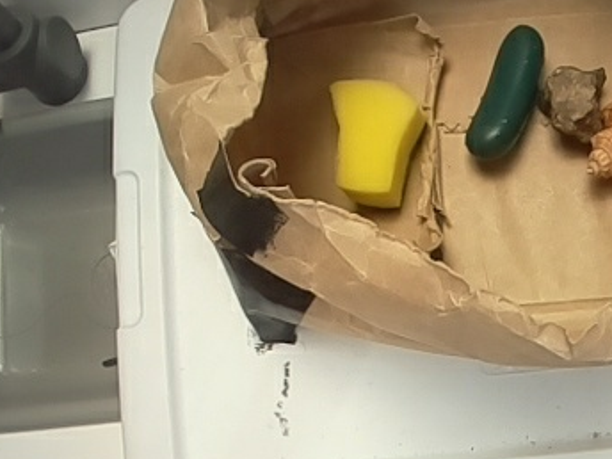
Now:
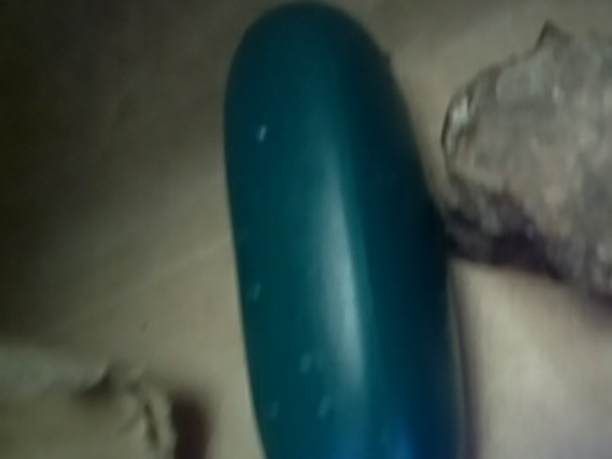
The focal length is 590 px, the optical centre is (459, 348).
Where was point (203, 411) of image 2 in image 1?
[446, 65]
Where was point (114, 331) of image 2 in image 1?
[428, 35]
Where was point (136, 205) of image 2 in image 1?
[446, 3]
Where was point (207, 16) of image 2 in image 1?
out of view
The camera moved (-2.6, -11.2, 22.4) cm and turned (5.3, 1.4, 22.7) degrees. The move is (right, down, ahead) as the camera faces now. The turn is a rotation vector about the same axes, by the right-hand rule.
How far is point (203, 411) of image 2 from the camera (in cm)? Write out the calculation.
Same point in image 1: (446, 65)
Lens distortion: small
With the camera's turn undone = (446, 65) rotated by (-5.3, -1.4, -22.7) degrees = (339, 156)
Shift in y = 156 − 411 = -255 px
Pixels from centre = 156 − 348 = -192 px
Depth = (focal length × move down − pixels from centre × move ahead) ÷ shift = (590 × (-11.2) − (-192) × 22.4) ÷ (-255) = (-6608 − (-4300.8)) ÷ (-255) = -2307.2 ÷ (-255) = 9.0 cm
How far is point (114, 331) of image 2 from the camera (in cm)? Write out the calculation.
Same point in image 1: (428, 35)
Lens distortion: too large to triangulate
Depth by eye ≈ 8.8 cm
